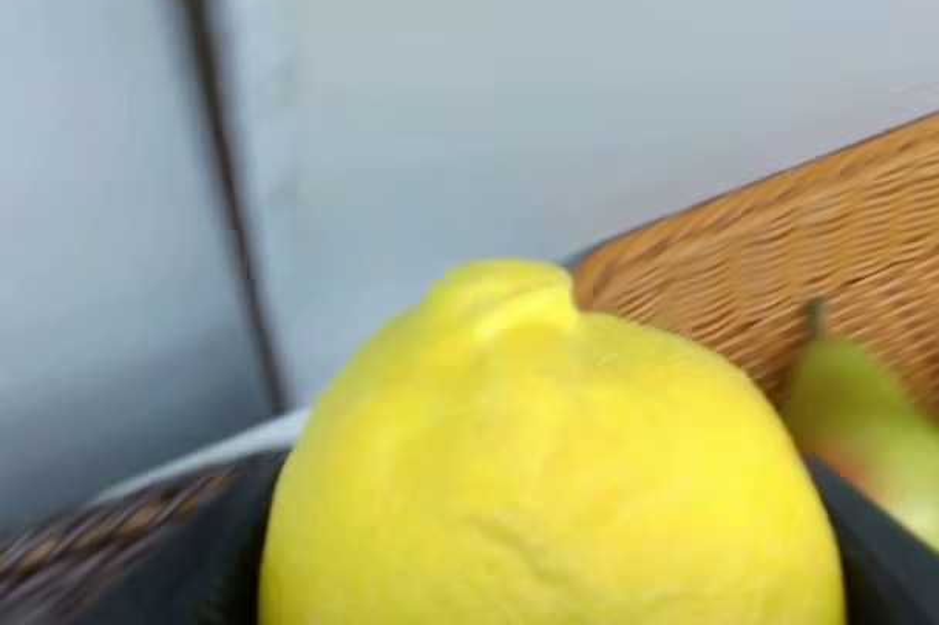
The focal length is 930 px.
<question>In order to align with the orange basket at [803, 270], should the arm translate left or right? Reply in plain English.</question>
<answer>The orange basket at [803, 270]? right.</answer>
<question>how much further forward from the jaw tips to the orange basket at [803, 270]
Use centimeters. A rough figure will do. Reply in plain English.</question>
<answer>It's 21 centimeters.</answer>
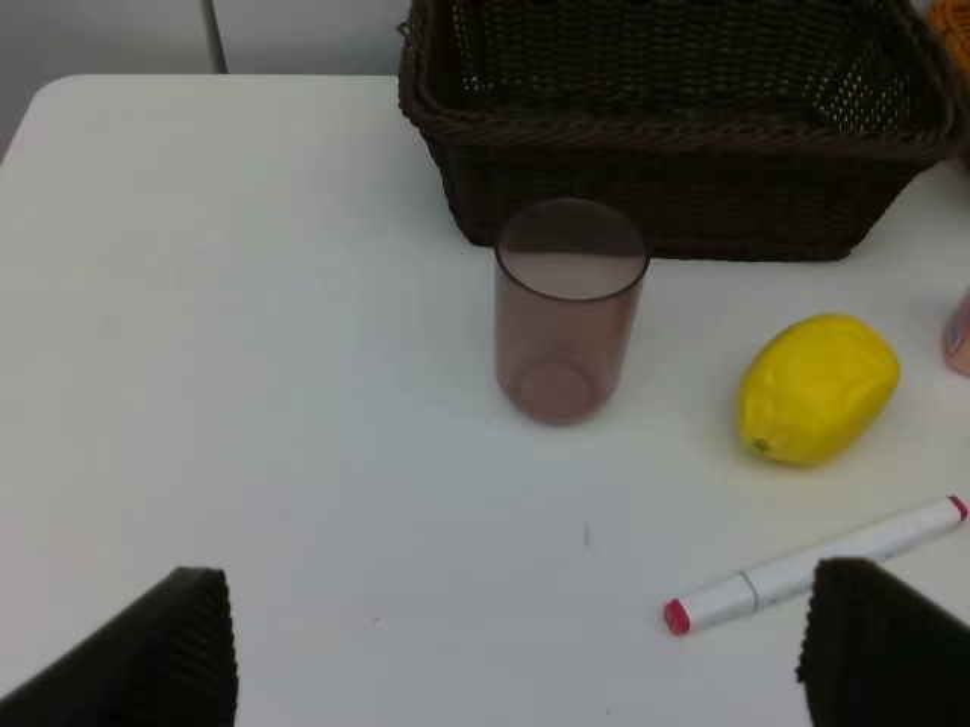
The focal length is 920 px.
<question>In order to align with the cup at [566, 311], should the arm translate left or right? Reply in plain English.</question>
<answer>The cup at [566, 311]? right.</answer>
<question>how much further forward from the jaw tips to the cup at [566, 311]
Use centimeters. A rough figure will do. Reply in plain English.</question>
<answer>It's 26 centimeters.</answer>
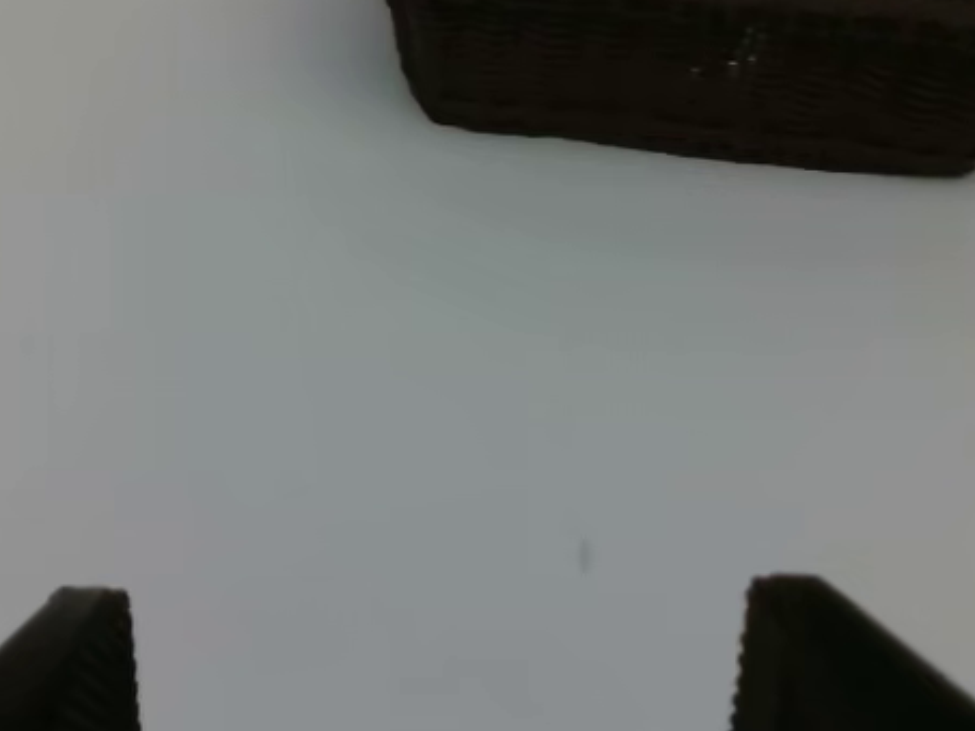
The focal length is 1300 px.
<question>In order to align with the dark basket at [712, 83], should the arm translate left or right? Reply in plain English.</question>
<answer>The dark basket at [712, 83]? right.</answer>
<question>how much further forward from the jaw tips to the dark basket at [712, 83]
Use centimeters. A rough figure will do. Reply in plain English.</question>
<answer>It's 39 centimeters.</answer>
